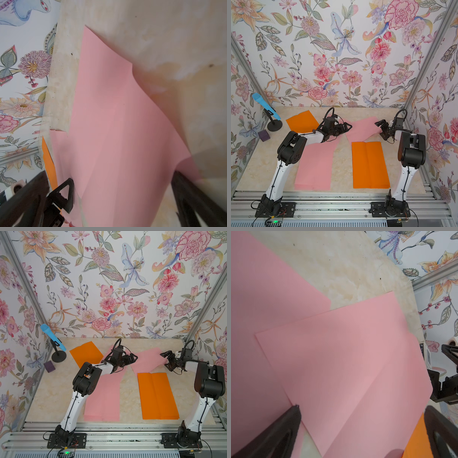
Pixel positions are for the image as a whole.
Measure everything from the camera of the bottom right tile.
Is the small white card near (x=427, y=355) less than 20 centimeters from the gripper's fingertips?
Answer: No.
